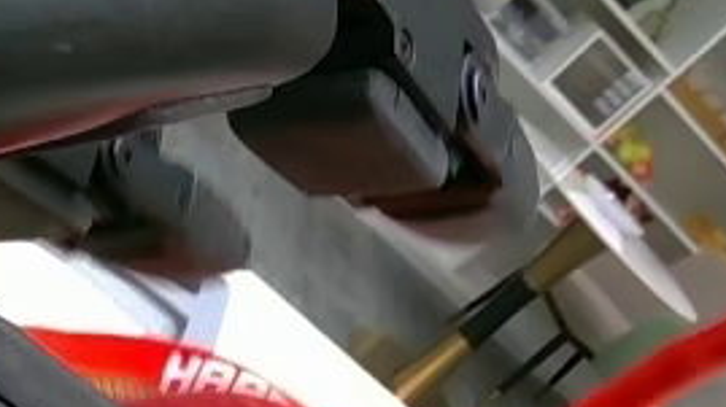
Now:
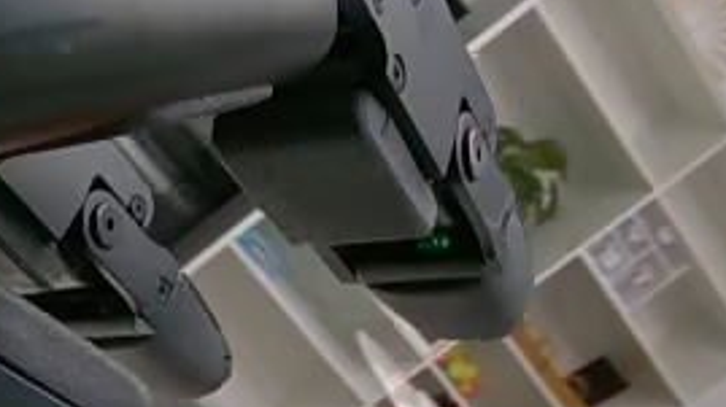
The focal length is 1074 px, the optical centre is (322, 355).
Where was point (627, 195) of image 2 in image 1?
out of view
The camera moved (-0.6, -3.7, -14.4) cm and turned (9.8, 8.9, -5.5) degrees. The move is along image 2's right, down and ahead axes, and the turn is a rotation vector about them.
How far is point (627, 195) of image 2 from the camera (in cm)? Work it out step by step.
Match in image 1: out of view, so can't triangulate
Estimated depth ≈ 388.2 cm
